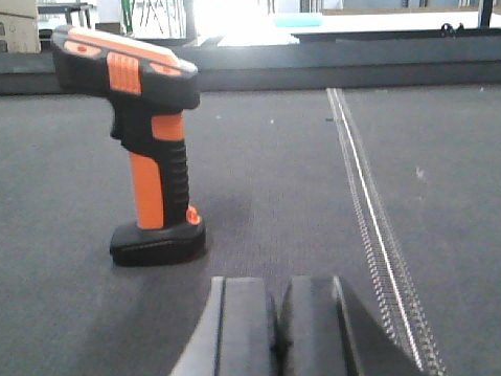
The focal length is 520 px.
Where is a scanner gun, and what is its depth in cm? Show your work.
Location: (146, 141)
Opposite edges: (122, 37), (142, 265)
Apparent size = sqrt((142 - 122)**2 + (265 - 37)**2) = 229 px
Physical size ~ 17.8 cm
Depth = focal length * physical size / apparent size = 520 * 17.8 / 229 = 40.4 cm
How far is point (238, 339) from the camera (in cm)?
9.4
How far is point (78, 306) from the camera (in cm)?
37.8
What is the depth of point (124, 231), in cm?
42.7
